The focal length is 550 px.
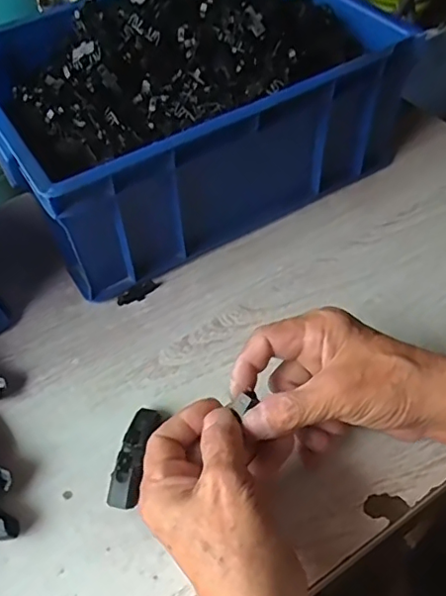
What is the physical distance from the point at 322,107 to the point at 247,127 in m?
0.079

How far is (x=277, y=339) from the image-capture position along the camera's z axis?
0.349 metres

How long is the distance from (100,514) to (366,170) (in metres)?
0.401

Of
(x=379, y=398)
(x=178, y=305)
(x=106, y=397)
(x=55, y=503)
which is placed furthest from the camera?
(x=178, y=305)

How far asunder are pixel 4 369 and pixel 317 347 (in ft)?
0.819

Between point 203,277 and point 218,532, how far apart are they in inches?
10.19

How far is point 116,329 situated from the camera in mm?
456

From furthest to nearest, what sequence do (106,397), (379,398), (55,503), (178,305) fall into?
(178,305) → (106,397) → (55,503) → (379,398)

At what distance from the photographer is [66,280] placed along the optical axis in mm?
494

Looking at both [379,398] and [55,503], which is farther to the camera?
[55,503]

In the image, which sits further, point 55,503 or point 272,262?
point 272,262

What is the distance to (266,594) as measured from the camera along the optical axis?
0.254 metres

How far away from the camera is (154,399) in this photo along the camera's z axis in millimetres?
411

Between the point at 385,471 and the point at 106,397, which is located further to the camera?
the point at 106,397

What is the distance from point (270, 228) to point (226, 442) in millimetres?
258

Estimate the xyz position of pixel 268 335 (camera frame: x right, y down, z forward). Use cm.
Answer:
(2.8, 2.4, 35.0)

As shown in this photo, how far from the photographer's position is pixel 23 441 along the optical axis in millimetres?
393

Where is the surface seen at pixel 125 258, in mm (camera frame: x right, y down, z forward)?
(-82, -32, 465)

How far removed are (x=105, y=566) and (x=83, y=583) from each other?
0.053 ft

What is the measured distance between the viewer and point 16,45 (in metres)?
0.529

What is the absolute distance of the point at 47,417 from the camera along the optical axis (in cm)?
40.5

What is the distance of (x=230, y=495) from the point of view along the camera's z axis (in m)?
0.276

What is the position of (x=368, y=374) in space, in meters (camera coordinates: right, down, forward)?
(0.084, 0.044, 0.321)
